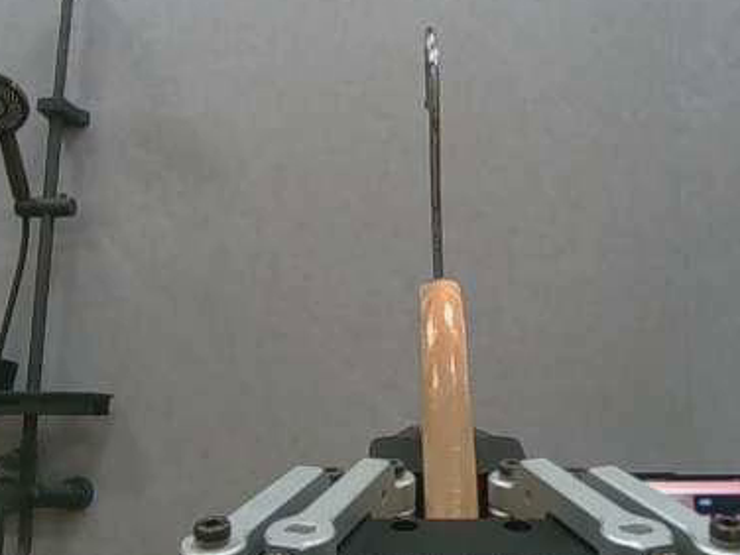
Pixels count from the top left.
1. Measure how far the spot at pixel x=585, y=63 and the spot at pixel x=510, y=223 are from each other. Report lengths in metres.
0.35
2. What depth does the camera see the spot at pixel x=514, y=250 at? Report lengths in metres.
1.42
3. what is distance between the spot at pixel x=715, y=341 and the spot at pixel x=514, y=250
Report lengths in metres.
0.40
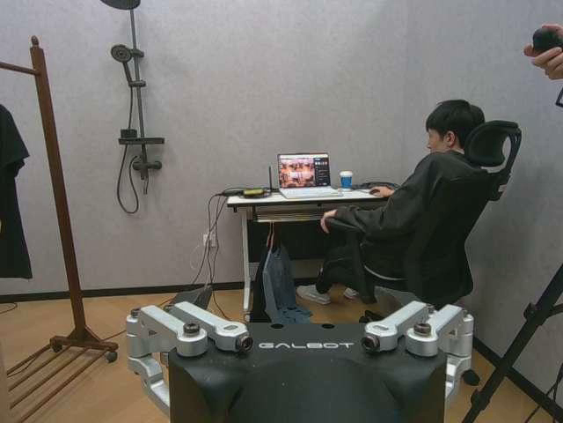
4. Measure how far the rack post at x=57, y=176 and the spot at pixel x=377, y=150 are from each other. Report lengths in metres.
1.98
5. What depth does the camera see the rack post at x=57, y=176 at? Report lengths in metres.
1.59
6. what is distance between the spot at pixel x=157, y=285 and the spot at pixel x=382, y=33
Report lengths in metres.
2.38
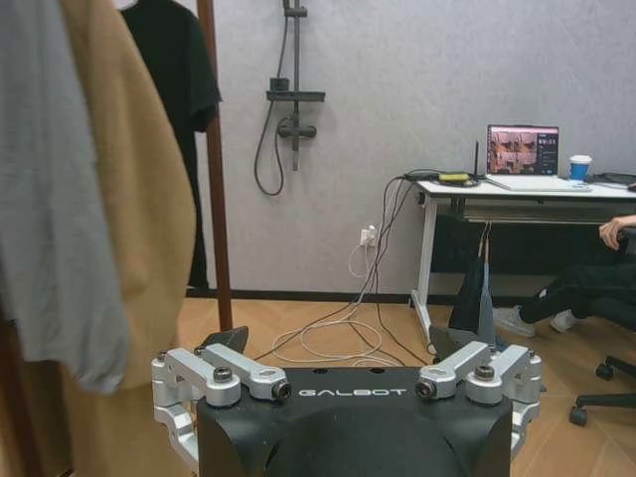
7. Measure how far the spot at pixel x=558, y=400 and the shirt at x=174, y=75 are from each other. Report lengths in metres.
1.68
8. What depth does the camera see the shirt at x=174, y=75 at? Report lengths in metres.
0.84
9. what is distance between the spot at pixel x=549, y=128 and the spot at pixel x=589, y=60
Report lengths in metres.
0.42
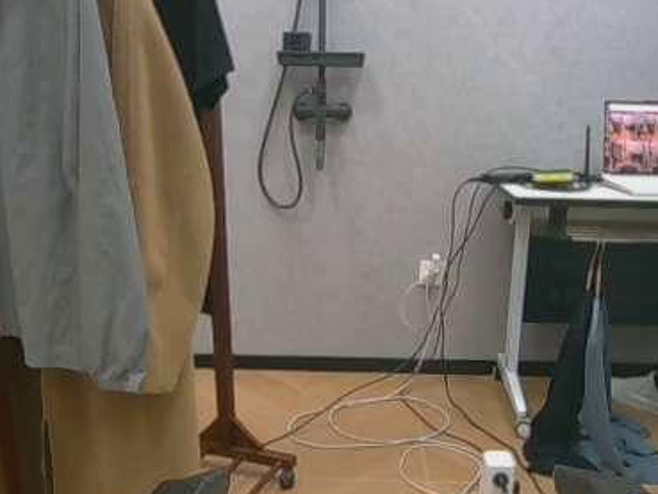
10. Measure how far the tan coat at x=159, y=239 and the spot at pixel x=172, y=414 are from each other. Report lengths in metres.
0.28
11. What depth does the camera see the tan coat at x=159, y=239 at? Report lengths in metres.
1.04
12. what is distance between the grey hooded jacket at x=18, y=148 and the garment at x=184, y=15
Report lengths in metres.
0.40
